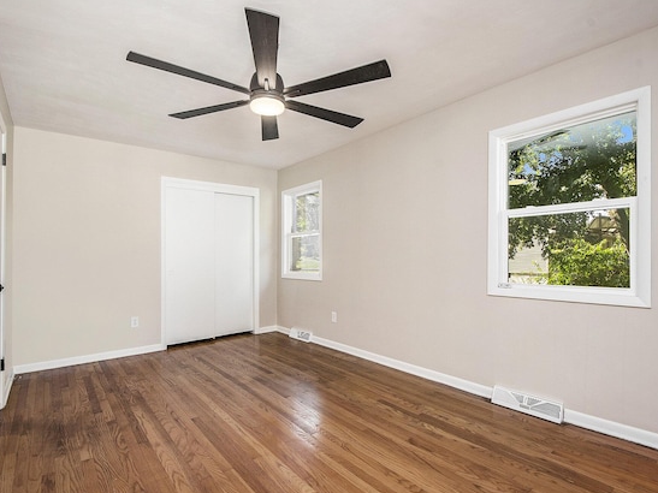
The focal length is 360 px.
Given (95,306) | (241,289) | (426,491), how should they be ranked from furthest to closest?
1. (241,289)
2. (95,306)
3. (426,491)

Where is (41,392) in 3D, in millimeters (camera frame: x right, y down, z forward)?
(-2510, 1277, 3124)

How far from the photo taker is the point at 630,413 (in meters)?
2.25

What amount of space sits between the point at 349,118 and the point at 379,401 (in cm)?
221

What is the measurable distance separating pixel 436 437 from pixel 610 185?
6.72 ft

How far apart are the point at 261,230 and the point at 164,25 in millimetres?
3482

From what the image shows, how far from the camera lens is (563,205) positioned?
2.61m

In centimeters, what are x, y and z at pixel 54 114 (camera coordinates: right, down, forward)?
(-261, -125, 340)

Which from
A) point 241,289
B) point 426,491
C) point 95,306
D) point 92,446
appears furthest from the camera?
point 241,289

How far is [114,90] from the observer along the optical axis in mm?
2943

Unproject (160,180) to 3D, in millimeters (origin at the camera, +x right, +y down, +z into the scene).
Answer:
(-2127, -827, 4515)

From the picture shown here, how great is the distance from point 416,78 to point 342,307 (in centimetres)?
268

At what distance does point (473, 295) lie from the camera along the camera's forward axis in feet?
10.0

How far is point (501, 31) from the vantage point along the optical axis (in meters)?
2.22

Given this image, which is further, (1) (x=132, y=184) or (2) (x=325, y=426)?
(1) (x=132, y=184)

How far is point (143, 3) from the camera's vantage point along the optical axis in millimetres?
1956

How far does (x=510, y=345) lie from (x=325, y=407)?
1.54 m

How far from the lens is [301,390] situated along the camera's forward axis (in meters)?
3.14

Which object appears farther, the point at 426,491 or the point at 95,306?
the point at 95,306

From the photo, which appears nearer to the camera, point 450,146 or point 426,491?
point 426,491

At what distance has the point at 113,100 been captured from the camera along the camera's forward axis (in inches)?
123

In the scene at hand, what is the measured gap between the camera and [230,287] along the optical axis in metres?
5.20

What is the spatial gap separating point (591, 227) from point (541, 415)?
4.54ft
